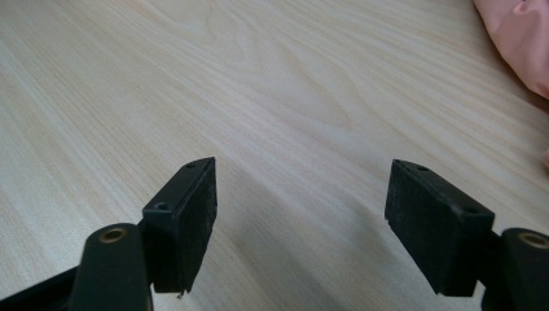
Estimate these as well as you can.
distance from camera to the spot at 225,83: 0.153 metres
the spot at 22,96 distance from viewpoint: 0.155 metres
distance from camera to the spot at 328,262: 0.111 metres
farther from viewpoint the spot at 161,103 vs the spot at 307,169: The spot at 161,103
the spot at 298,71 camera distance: 0.155 metres
